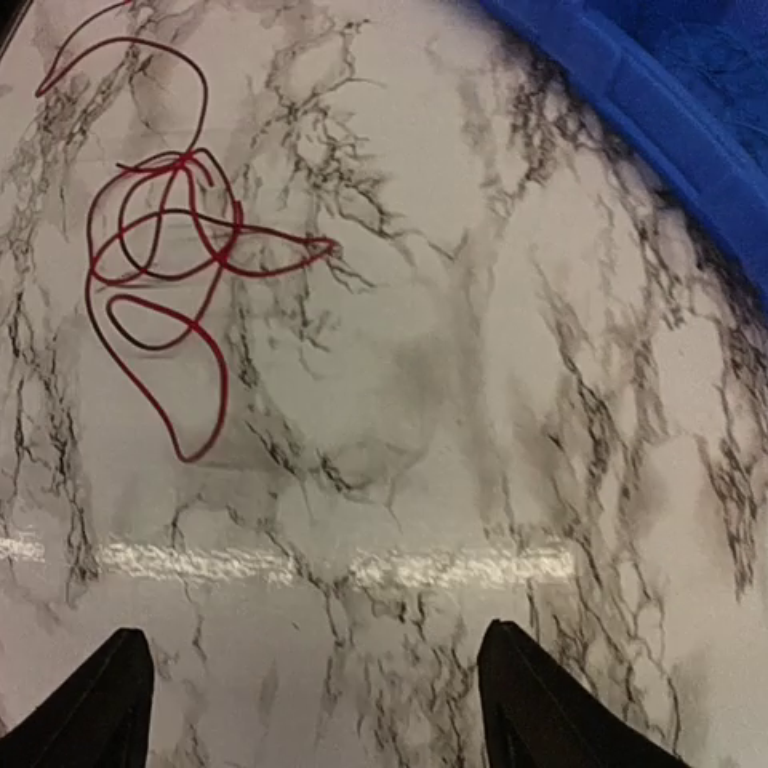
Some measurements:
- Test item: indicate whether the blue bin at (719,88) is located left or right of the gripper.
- right
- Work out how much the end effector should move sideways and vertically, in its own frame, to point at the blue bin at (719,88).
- 0.253 m right; 0.143 m up
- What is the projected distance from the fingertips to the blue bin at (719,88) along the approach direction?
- 0.237 m
